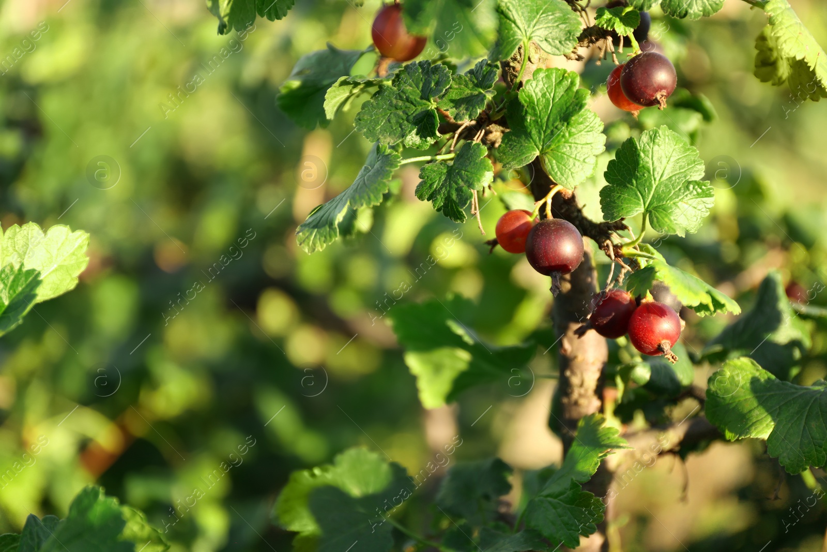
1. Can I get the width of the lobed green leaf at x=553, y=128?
0.028 m
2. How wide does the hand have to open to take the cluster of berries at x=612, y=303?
0.022 m
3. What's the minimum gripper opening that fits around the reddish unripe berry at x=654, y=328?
0.013 m
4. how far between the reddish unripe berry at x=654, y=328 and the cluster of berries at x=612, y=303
0.012 m
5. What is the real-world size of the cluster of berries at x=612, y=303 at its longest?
0.052 m
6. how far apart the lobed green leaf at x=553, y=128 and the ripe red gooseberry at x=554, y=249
0.027 m
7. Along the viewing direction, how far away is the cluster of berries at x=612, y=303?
0.212 m
